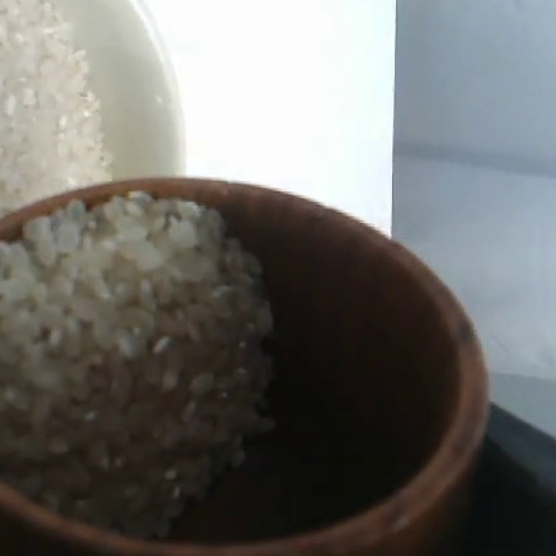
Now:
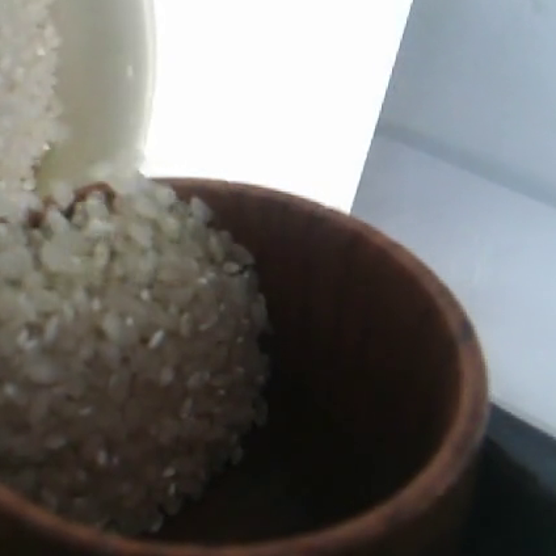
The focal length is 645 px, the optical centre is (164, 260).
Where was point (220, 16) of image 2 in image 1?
[226, 67]
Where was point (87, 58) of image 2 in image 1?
[123, 109]
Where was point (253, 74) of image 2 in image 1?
[266, 111]
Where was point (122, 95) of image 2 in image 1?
[157, 132]
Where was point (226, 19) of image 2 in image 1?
[231, 69]
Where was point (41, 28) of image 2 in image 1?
[83, 95]
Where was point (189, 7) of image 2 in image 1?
[197, 65]
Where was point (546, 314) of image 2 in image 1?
out of view
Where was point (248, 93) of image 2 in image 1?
[265, 128]
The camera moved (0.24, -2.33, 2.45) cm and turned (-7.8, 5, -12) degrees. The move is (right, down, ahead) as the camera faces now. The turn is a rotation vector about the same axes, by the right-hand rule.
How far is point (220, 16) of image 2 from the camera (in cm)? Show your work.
Match in image 1: (226, 67)
Lens distortion: small
With the camera's turn undone = (226, 67) rotated by (7.8, -5, 12) degrees = (221, -19)
Parallax in y = -19 − 16 = -35 px
Pixels from centre = -19 − 260 = -279 px
Depth = (focal length × move down − pixels from centre × move ahead) ÷ parallax = (645 × (-2.33) − (-279) × 2.45) ÷ (-35) = (-1502.85 − (-683.55)) ÷ (-35) = -819.3 ÷ (-35) = 23.4 cm
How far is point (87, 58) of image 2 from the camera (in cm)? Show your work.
Match in image 1: (123, 109)
Lens distortion: small
With the camera's turn undone = (123, 109) rotated by (7.8, -5, 12) degrees = (107, 0)
Parallax in y = 0 − 58 = -58 px
Pixels from centre = 0 − 260 = -260 px
Depth = (focal length × move down − pixels from centre × move ahead) ÷ parallax = (645 × (-2.33) − (-260) × 2.45) ÷ (-58) = (-1502.85 − (-637)) ÷ (-58) = -865.85 ÷ (-58) = 14.9 cm
